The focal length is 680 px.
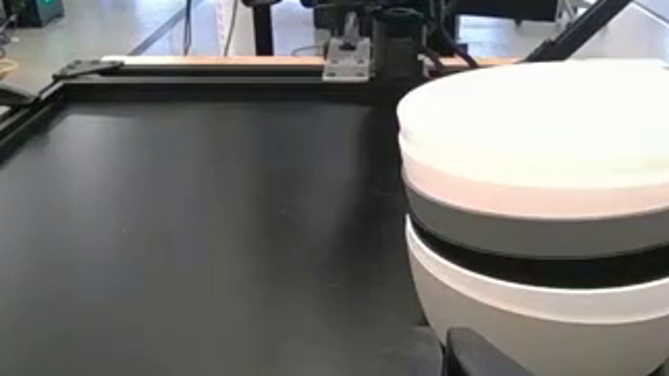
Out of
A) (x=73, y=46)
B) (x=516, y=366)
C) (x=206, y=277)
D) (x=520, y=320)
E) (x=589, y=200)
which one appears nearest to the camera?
(x=516, y=366)

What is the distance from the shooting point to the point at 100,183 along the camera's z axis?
57.6 cm

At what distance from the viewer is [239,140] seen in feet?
2.152

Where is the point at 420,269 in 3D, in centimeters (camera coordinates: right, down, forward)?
(4.3, 4.0, 32.8)

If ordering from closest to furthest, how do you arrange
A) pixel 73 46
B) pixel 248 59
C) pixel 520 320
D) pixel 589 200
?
pixel 589 200 < pixel 520 320 < pixel 248 59 < pixel 73 46

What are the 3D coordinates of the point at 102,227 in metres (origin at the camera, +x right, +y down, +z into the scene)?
(-0.170, 0.030, 0.507)

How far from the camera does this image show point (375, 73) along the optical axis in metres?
0.766

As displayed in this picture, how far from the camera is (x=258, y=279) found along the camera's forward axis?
1.436 feet

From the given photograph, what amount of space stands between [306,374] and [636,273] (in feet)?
0.571

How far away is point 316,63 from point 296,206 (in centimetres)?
33.9

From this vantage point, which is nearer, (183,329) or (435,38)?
(183,329)

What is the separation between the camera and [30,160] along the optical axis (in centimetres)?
62.6

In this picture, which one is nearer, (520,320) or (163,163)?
(520,320)

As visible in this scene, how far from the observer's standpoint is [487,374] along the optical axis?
83 mm

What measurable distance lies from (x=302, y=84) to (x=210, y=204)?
280 mm

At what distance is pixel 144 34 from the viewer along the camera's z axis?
4.370 m

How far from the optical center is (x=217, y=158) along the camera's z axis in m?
0.615

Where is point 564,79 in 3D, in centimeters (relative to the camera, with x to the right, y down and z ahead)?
(12.6, -5.9, 36.5)

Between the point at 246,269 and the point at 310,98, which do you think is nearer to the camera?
the point at 246,269

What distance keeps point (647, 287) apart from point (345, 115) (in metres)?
0.464

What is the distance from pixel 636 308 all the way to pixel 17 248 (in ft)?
1.332

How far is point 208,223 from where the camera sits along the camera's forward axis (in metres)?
0.509
